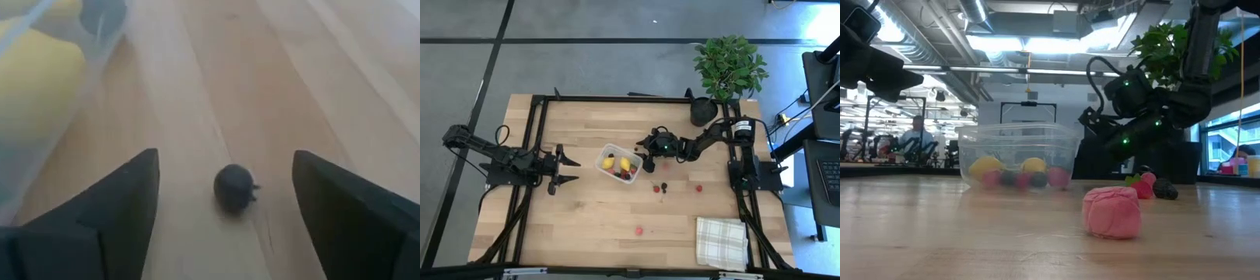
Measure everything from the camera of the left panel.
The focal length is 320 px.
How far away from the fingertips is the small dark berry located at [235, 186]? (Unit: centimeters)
1.1
